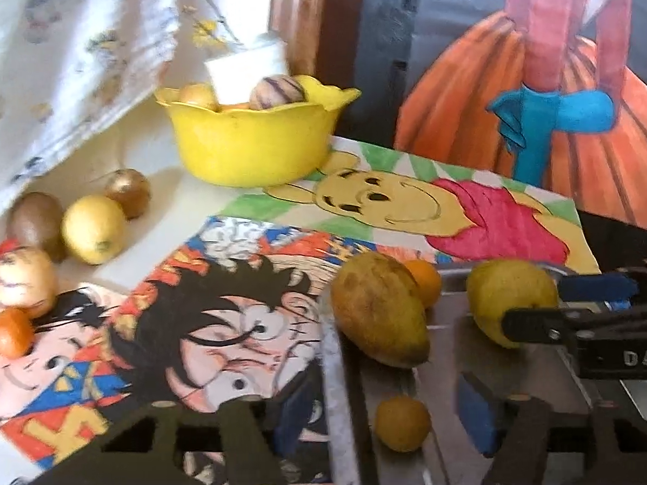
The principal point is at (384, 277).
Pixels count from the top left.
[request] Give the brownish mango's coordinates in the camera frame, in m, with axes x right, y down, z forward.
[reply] (-0.002, 0.017, 0.209)
